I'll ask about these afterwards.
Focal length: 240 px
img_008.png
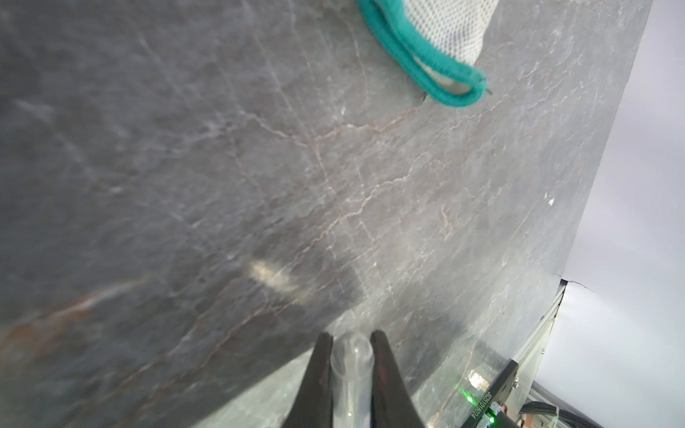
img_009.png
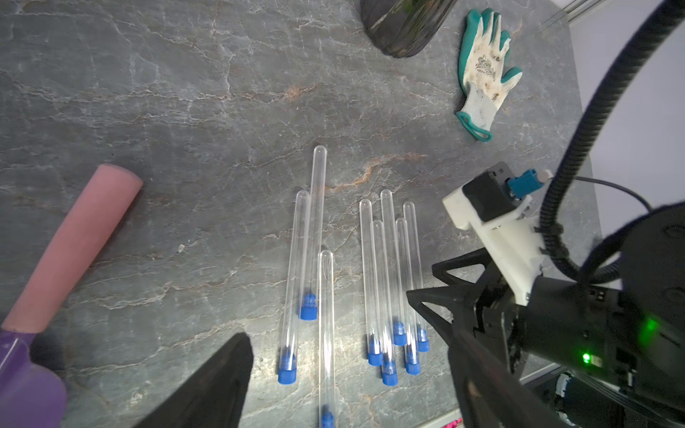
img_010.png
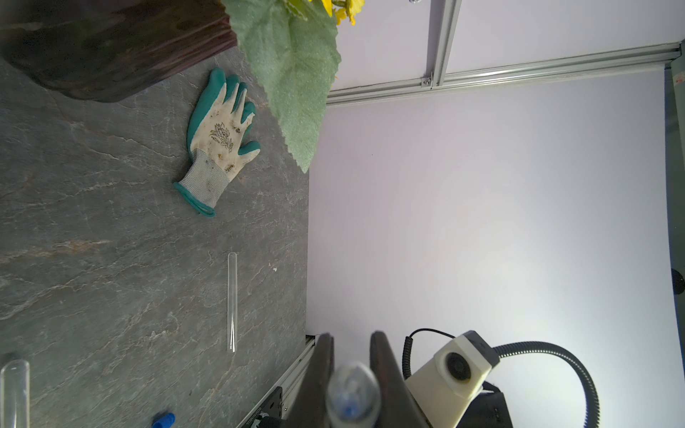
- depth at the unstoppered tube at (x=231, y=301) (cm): 40
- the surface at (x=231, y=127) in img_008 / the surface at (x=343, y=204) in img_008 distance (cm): 4
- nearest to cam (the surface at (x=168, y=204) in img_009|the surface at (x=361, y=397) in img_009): surface at (x=168, y=204) in img_009
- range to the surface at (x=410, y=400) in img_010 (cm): 6
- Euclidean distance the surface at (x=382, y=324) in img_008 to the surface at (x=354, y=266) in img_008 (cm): 4
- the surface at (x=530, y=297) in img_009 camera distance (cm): 17
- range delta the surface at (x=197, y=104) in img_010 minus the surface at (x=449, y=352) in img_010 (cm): 14
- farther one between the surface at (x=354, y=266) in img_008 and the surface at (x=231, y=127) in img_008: surface at (x=354, y=266) in img_008
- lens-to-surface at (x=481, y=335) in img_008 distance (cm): 23
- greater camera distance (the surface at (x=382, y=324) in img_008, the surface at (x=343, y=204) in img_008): surface at (x=382, y=324) in img_008
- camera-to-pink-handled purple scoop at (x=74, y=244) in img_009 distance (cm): 15
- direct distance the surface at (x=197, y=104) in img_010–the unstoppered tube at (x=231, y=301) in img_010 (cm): 28
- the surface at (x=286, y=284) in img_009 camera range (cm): 22
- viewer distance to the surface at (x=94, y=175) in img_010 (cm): 22
